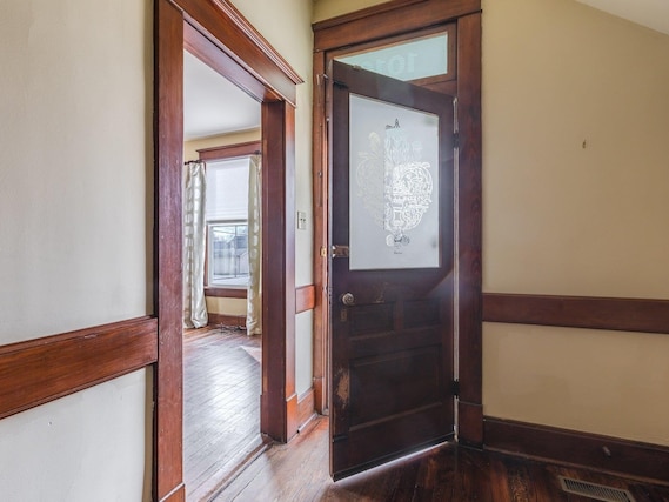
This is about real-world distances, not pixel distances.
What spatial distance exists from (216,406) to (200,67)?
3.05 m

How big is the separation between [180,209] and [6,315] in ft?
2.17

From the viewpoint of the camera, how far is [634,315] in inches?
72.8

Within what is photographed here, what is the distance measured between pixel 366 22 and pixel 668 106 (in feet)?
6.09

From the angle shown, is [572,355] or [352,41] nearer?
[572,355]

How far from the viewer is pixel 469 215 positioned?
2.15m

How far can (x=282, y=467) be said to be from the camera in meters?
1.89

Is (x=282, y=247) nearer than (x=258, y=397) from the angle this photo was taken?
Yes

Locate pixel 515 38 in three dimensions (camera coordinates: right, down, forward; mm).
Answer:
(1107, -1303, 2077)

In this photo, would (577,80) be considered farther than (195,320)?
No

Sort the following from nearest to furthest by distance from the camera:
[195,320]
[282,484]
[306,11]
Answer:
[282,484] < [306,11] < [195,320]

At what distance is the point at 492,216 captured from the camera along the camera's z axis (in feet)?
6.97

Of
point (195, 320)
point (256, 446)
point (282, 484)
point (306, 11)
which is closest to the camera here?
point (282, 484)

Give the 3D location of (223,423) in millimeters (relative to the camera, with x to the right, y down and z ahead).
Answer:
(-788, 1230, 2380)

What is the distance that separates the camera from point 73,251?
1.03m

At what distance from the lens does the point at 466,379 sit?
213cm

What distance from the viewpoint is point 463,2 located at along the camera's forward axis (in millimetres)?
2148

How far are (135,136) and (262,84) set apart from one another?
3.14 ft

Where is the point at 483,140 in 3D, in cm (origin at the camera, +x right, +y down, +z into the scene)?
(94, -70, 214)

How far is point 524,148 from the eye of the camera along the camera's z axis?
6.77 feet

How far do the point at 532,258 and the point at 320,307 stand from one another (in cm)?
144

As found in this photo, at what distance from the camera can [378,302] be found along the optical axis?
1.93 m

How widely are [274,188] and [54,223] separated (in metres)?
1.28
